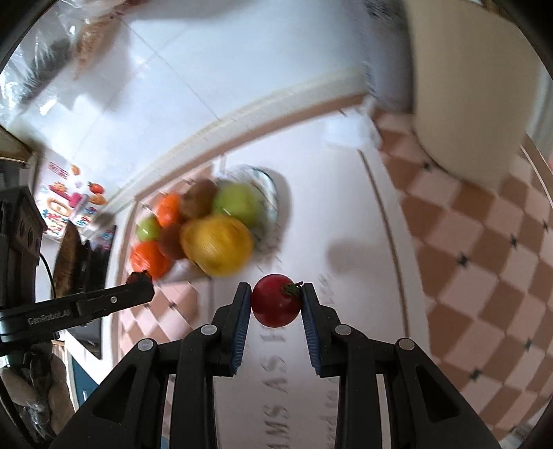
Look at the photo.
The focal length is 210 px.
what depth is the point at (356, 156) at
(in inches) No need to be exact. Answer in JSON. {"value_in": 10}
How far from the camera would you say the point at (347, 101) is (inches)? No need to be exact. Answer in JSON. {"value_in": 11}
If I drew a straight line from the point at (123, 329) to the point at (244, 204), how long would it be (inches)? No need to be exact. Answer in JSON. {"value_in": 15}
Depth reading at the point at (244, 204) (inches)? No need to be exact. Answer in JSON. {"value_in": 9}
What is the depth value of the point at (123, 329) (inches)? No need to be exact. Answer in JSON. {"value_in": 13}
